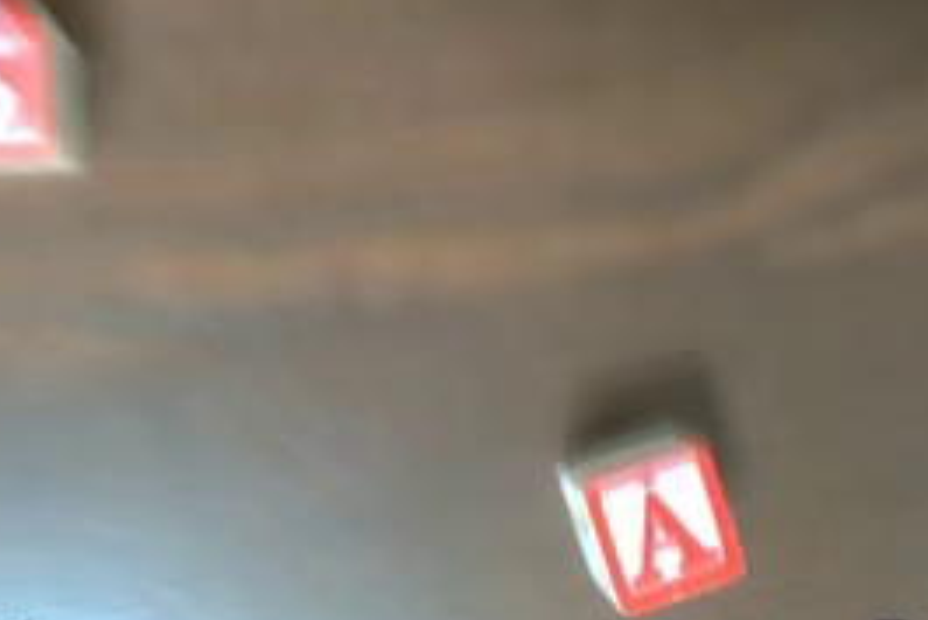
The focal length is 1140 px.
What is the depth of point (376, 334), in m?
0.272
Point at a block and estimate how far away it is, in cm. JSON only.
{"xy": [653, 520], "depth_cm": 24.7}
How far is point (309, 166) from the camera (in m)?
0.271
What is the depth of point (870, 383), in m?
0.281
